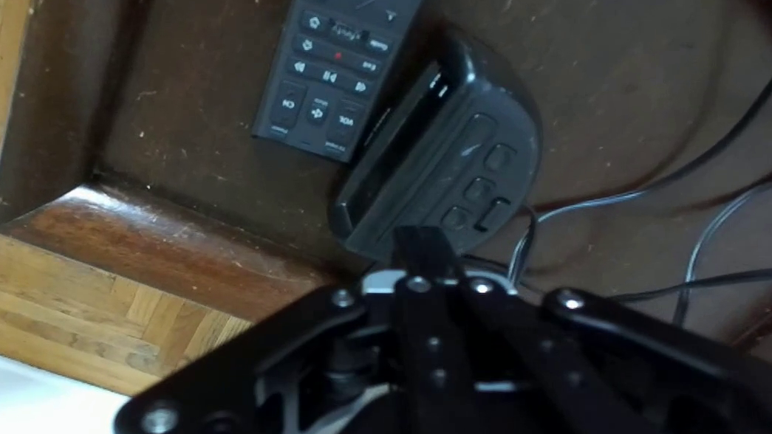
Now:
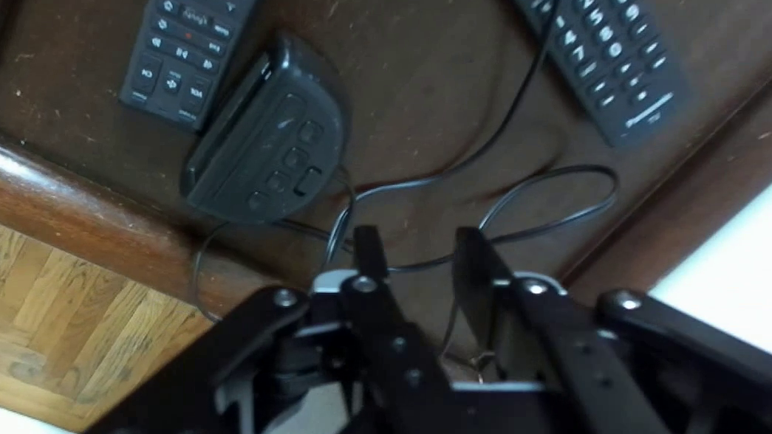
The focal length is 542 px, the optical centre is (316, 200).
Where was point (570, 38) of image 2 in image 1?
out of view
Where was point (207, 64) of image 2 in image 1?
[359, 87]
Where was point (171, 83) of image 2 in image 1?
[317, 112]
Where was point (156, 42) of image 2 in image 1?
[300, 67]
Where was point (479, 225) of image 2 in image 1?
[682, 243]
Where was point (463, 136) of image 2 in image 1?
[672, 140]
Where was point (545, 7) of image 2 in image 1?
out of view
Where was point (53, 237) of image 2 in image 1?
[190, 291]
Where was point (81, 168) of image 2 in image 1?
[212, 210]
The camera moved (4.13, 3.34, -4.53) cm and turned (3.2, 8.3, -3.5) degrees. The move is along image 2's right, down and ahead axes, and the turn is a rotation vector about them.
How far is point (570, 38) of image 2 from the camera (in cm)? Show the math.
Same point in image 1: out of view, so can't triangulate
Depth ≈ 26.2 cm
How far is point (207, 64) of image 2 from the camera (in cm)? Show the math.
Same point in image 1: (359, 87)
Lens distortion: small
Without the rotation = (359, 87) rotated by (-3.2, -8.3, 3.5) degrees = (286, 119)
Shift in x = 286 - 207 = 79 px
Pixels from centre = 286 - 316 = -30 px
Depth = (focal length × move right - pixels from centre × move ahead) / shift = (542 × 4.13 - (-30) × (-4.53)) / 79 = (2238.46 - 135.9) / 79 = 2102.56 / 79 = 26.6 cm
